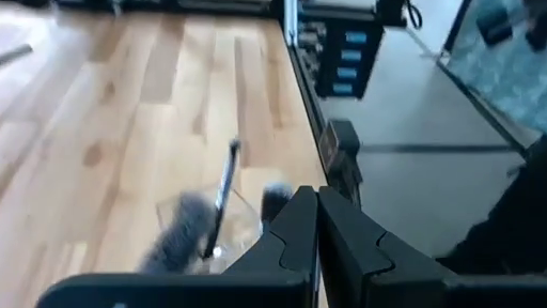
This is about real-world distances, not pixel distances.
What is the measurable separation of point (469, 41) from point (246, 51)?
223.7 centimetres

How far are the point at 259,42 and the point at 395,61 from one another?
2.159 metres

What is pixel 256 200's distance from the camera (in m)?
0.356

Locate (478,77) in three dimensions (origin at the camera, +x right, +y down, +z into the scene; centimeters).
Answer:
(136.0, -50.7, 221.4)

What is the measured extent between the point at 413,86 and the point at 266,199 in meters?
2.305

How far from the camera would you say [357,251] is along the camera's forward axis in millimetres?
66

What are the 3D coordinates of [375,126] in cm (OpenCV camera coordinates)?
(56.5, -15.1, 188.6)

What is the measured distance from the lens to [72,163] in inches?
14.57

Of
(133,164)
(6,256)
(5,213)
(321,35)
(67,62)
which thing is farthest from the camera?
(321,35)

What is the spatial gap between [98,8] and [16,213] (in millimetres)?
482

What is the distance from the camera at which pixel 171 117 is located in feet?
1.452

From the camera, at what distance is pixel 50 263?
0.288 m

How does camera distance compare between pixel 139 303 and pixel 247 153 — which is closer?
pixel 139 303

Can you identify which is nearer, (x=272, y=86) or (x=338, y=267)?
(x=338, y=267)

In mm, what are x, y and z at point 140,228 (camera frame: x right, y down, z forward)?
(-120, 67, 320)

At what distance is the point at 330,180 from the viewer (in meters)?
0.382

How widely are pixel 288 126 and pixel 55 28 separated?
1.454 feet

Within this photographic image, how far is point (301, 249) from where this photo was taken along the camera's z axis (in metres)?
0.066

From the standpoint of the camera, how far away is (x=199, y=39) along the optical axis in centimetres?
61.2

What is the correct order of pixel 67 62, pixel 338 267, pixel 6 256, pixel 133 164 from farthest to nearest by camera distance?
pixel 67 62, pixel 133 164, pixel 6 256, pixel 338 267

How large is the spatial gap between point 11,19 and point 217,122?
0.438 meters

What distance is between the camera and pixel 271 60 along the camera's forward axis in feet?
1.900

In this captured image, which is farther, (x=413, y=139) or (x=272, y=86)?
(x=413, y=139)
